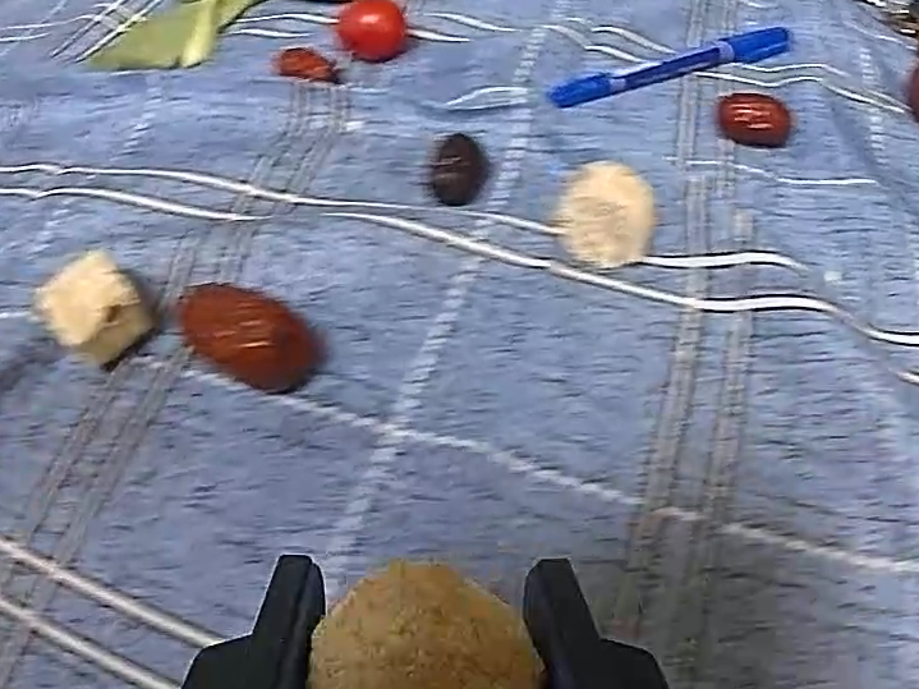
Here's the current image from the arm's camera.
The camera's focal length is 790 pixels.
Query: Reply with right or left: which side of the blue pen seen at column 666, row 69 is the tomato seen at column 368, row 27 on in the image?
Result: left
Query: Horizontally speaking, does the red date seen at column 251, row 338 need to move left or right to be in the middle of the image?
Result: right
Query: Is the red date seen at column 251, row 338 closer to the camera than the round tan fruit seen at column 426, row 685? Answer closer if so, farther if not.
Result: farther
Query: Direction in the image for moving the dark date seen at column 455, row 168 to the tomato seen at column 368, row 27? Answer up or down.
Result: up
